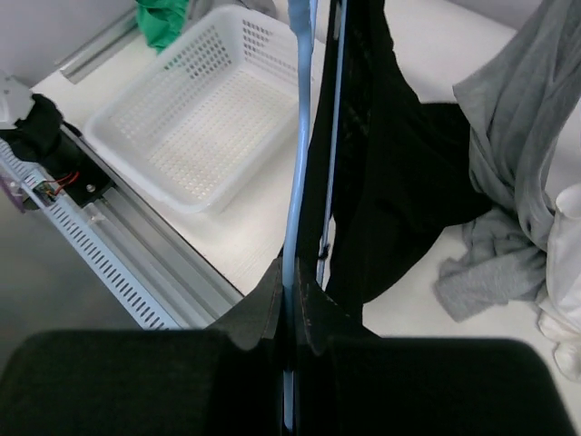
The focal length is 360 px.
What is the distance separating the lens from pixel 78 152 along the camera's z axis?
0.606 meters

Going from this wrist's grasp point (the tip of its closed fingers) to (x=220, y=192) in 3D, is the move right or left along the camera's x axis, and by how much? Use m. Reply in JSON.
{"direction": "left", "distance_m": 0.092}

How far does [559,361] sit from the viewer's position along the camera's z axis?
43.8cm

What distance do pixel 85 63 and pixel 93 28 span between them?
0.391ft

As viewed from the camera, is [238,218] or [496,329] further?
[238,218]

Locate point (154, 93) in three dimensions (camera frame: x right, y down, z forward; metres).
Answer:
(-0.232, -0.220, 0.598)

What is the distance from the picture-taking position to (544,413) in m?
0.029

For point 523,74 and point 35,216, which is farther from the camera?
point 35,216

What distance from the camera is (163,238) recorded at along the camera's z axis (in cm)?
55.8

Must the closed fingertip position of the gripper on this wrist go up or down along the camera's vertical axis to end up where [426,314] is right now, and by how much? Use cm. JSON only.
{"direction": "down", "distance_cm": 10.7}

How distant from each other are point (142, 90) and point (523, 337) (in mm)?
669

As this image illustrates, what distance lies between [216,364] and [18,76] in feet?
3.243

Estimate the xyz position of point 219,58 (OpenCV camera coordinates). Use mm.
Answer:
(-136, -308, 662)

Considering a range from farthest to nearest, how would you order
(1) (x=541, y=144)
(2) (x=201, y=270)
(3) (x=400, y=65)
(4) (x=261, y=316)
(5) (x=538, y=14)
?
1. (3) (x=400, y=65)
2. (2) (x=201, y=270)
3. (5) (x=538, y=14)
4. (1) (x=541, y=144)
5. (4) (x=261, y=316)

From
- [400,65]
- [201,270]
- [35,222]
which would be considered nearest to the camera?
[201,270]

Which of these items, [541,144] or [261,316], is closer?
[261,316]

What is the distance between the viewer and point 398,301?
488 millimetres

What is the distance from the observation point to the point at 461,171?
0.531m

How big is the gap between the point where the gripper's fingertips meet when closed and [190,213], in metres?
0.335

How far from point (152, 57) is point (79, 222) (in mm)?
381

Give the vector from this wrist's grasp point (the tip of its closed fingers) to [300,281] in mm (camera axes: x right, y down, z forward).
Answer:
(4, 1, -38)

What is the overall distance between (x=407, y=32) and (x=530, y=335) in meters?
0.581

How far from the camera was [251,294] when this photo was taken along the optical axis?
0.326 feet

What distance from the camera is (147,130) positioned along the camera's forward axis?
0.618 meters

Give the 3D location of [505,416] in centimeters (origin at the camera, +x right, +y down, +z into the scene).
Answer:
(1.8, 1.6, 2.9)

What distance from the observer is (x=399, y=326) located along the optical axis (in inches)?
18.68
